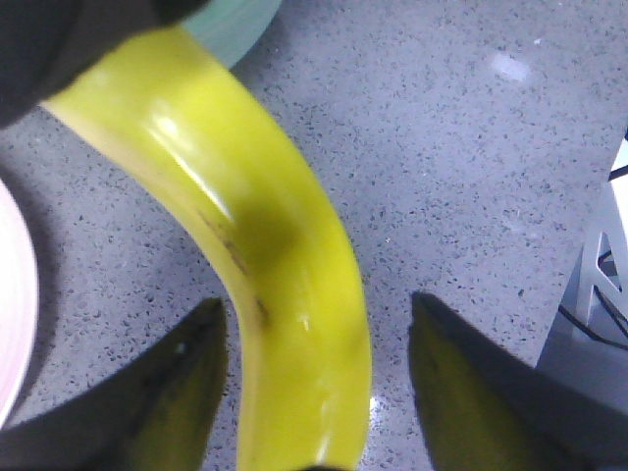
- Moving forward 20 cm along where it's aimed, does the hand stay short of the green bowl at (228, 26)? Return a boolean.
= False
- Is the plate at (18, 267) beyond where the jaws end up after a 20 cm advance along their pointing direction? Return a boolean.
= False
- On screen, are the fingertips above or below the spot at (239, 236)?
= Below
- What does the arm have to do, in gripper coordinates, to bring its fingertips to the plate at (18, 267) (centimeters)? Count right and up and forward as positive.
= -12.9, -2.5, 9.9
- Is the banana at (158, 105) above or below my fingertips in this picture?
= Above
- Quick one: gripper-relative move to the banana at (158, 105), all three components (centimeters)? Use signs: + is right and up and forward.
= -2.7, 6.0, -1.0
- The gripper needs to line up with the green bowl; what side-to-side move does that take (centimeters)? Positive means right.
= -3.2
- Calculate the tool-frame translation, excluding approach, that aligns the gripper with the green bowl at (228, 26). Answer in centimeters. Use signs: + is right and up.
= -3.2, 7.4
